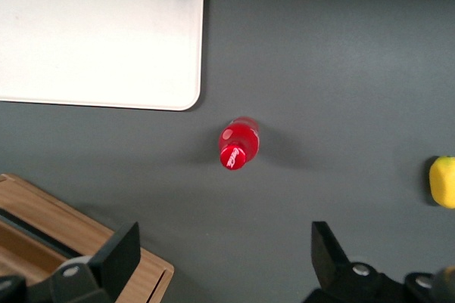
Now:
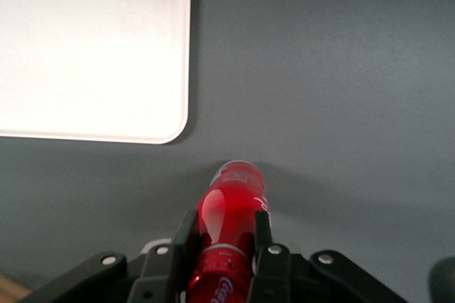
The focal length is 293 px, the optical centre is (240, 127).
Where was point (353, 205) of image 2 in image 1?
[314, 156]
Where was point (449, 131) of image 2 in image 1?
[380, 104]
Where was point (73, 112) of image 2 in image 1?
[119, 89]
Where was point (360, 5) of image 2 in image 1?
[320, 17]
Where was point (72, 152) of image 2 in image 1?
[117, 117]
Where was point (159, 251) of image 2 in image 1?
on the gripper
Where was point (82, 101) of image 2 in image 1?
[125, 81]
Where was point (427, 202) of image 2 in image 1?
[365, 154]
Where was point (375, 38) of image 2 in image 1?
[330, 39]
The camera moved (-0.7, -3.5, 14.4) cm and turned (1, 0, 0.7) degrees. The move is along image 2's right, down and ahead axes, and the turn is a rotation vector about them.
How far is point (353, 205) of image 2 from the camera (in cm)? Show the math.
Same point in image 1: (314, 156)
Lens distortion: small
Without the rotation = (314, 156) rotated by (-1, 0, -0.7) degrees = (315, 160)
Disparity in y = 160 - 205 = -45 px
Pixels from centre = 160 - 127 = 33 px
Depth = (focal length * move down - pixels from centre * move ahead) / disparity = (293 * (-3.5) - 33 * 14.4) / (-45) = (-1025.5 - 475.2) / (-45) = -1500.7 / (-45) = 33.3 cm
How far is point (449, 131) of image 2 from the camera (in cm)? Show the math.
Same point in image 1: (380, 104)
Lens distortion: small
Without the rotation = (380, 104) rotated by (-1, 0, -0.7) degrees = (380, 107)
Disparity in x = 380 - 449 = -69 px
Pixels from centre = 380 - 240 = 140 px
Depth = (focal length * move right - pixels from centre * move ahead) / disparity = (293 * (-0.7) - 140 * 14.4) / (-69) = (-205.1 - 2016) / (-69) = -2221.1 / (-69) = 32.2 cm
